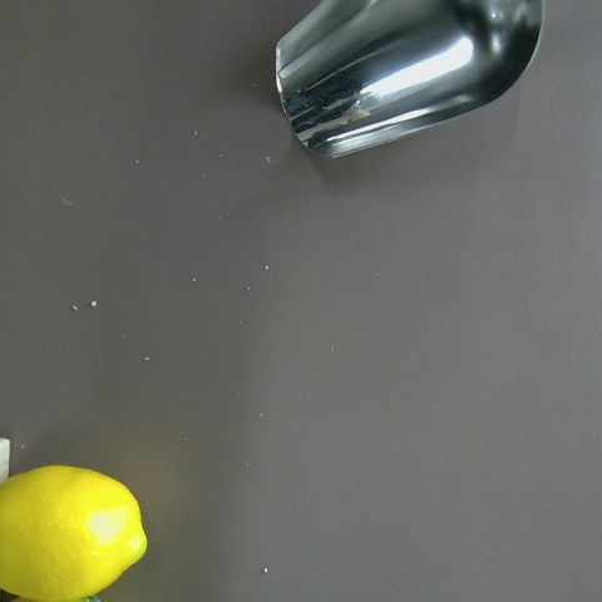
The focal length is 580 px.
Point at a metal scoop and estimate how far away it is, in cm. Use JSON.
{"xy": [373, 72], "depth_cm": 31.4}
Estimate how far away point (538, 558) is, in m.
0.353
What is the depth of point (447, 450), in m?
0.349
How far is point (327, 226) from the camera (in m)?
0.341
